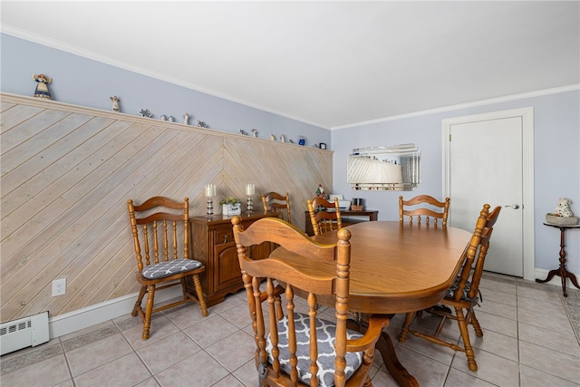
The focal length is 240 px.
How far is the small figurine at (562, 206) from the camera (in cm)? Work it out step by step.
Opposite edges: (553, 213), (573, 213)
Actual span: about 22.5 cm
Apparent span = 573 - 553 = 20 px
Distance = focal length * actual span / apparent span = 240 * 22.5 / 20 = 270.0 cm
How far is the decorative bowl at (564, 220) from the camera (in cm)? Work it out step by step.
Opposite edges: (545, 218), (579, 221)
Actual span: about 38.7 cm
Apparent span = sqrt((579 - 545)^2 + (221 - 218)^2) = 34 px
Distance = focal length * actual span / apparent span = 240 * 38.7 / 34 = 273.2 cm
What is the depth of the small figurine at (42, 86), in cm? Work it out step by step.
Opposite edges: (42, 73), (42, 98)
Actual span: about 19.1 cm
Apparent span = 98 - 73 = 25 px
Distance = focal length * actual span / apparent span = 240 * 19.1 / 25 = 183.4 cm
